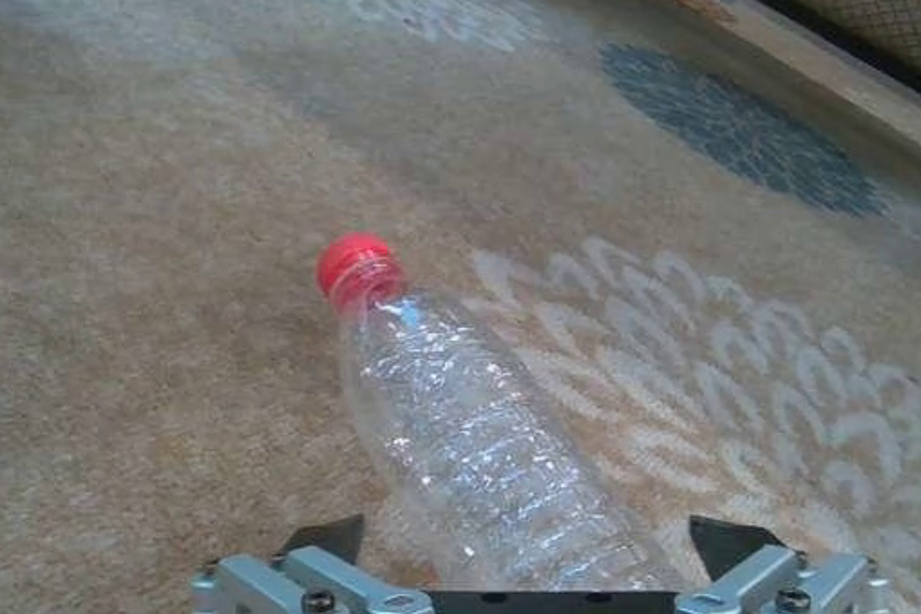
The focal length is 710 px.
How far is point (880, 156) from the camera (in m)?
0.981
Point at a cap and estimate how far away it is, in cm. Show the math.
Pixel: (351, 249)
Edges: (317, 277), (381, 239)
Size in the image = √((381 − 317)² + (277 − 239)²) = 74 px
Physical size ≈ 3.0 cm
Distance = focal length × physical size / size in the image = 710 × 3.0 / 74 = 28.8 cm
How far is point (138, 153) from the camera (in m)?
0.355
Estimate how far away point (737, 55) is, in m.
1.133
